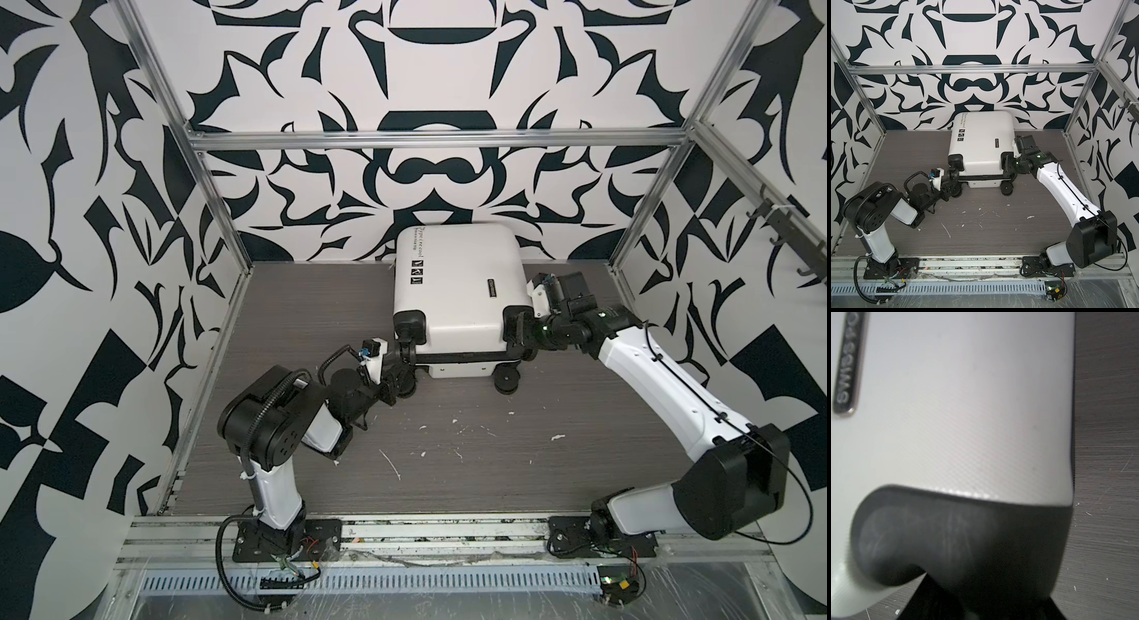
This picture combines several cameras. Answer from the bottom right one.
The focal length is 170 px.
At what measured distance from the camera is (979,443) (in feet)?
0.175

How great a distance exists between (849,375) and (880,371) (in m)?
0.017

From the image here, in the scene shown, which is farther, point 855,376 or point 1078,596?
point 1078,596

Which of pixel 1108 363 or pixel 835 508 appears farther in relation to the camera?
pixel 1108 363

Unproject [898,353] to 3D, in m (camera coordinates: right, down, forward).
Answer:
(-0.036, -0.043, 0.070)

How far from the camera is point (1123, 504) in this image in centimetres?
23.1

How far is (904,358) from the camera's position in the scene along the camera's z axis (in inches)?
2.69

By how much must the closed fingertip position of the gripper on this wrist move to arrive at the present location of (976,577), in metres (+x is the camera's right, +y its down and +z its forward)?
(0.000, -0.021, -0.044)

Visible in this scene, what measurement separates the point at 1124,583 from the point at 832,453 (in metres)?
0.321

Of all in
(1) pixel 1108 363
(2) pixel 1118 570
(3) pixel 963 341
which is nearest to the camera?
(3) pixel 963 341

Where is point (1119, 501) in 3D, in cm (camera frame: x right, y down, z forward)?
(17.9, 4.5, 23.3)

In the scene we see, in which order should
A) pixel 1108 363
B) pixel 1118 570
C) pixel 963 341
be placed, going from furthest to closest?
pixel 1108 363, pixel 1118 570, pixel 963 341

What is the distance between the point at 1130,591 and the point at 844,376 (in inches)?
13.44

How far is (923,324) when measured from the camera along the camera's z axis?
67mm

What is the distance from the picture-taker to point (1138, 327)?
24.4 cm

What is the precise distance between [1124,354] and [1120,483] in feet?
0.556

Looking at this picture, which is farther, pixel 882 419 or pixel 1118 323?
pixel 1118 323

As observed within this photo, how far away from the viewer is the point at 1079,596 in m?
0.236

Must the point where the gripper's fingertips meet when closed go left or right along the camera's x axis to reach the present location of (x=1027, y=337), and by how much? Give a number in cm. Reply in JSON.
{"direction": "right", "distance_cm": 1.7}

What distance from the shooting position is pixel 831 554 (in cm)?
6.8

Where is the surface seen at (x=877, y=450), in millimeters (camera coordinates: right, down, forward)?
(-41, -5, 65)

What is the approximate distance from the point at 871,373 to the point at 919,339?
0.026m

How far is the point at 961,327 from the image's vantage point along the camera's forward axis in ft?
0.197

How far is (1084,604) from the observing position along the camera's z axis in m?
0.234

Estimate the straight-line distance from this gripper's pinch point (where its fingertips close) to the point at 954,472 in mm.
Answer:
64

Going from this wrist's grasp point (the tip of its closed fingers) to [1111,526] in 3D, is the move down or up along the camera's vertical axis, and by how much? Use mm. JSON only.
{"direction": "down", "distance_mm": 24}

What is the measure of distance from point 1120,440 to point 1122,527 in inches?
4.28
